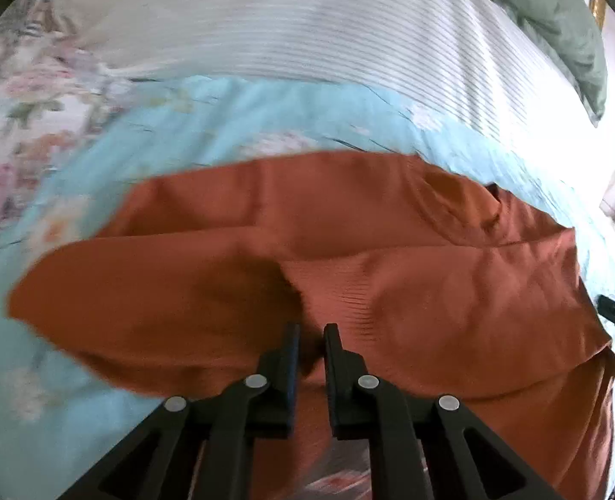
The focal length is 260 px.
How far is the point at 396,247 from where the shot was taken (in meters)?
0.206

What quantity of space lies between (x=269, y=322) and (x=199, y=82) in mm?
343

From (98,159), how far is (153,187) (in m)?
0.117

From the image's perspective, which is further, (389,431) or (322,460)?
(322,460)

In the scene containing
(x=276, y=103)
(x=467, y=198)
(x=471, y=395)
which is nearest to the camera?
(x=471, y=395)

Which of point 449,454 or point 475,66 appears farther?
point 475,66

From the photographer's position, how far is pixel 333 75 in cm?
32.7

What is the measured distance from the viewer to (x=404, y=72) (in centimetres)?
31.4

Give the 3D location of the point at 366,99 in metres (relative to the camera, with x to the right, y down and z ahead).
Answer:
(0.081, -0.212, 0.324)

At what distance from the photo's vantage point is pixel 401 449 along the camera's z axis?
0.046 m

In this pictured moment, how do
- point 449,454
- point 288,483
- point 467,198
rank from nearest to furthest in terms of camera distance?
point 449,454 → point 288,483 → point 467,198

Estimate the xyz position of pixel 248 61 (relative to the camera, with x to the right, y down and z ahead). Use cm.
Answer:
(-8.4, -27.3, 30.6)

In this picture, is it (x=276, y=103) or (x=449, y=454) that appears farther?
(x=276, y=103)

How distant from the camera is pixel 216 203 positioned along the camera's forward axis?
0.199 metres

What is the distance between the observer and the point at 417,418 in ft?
0.200

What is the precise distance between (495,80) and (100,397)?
2.053 ft

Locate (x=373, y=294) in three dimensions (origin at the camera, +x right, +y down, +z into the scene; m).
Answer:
(0.043, 0.028, 0.166)

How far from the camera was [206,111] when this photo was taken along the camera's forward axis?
272mm

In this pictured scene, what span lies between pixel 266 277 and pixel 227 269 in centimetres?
2.5

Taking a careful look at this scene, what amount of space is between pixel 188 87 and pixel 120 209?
0.716 feet

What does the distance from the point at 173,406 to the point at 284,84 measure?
37.6 cm

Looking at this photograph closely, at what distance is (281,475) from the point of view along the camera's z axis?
0.309 ft

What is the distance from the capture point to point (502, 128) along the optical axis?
1.192 ft
